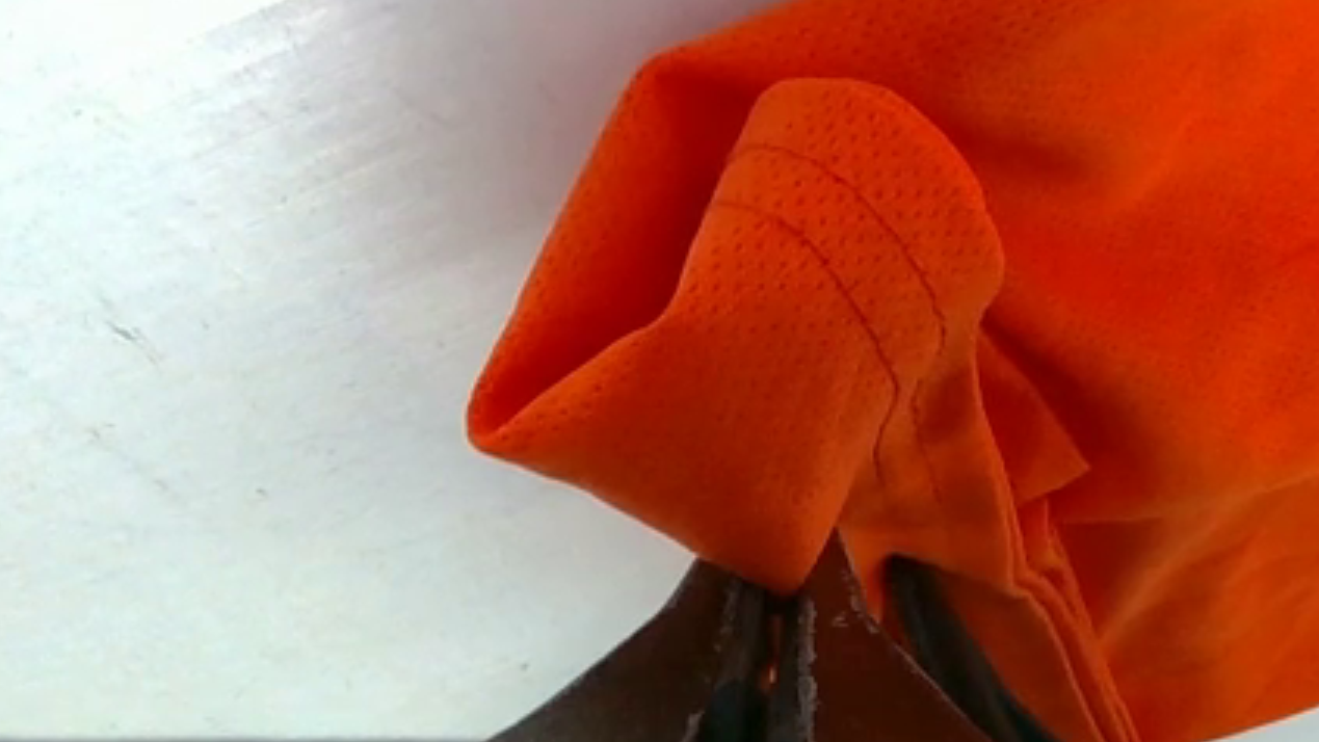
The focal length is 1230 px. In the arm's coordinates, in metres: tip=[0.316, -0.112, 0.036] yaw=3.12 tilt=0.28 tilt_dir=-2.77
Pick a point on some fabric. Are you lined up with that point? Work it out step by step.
Fabric: pixel (1283, 250)
Where the gripper would land: (747, 395)
Offset right in the image ≈ 0.073 m
Offset up in the image ≈ 0.018 m
Image right, in the arm's axes = (cos(yaw), sin(yaw)) = (cos(3.12), sin(3.12)) = (-1.000, 0.022)
Image up, in the arm's axes = (-sin(yaw), cos(yaw)) = (-0.022, -1.000)
Move = offset right × image right + offset up × image up = 0.073 × (-1.000, 0.022) + 0.018 × (-0.022, -1.000) = (-0.073, -0.016) m
Goal = tip + move = (0.316, -0.112) + (-0.073, -0.016) = (0.243, -0.128) m
Distance to move = √((-0.073)² + (-0.016)²) = 0.075 m
Lined up (within 0.02 m)? 0.075 ≥ 0.02, so no
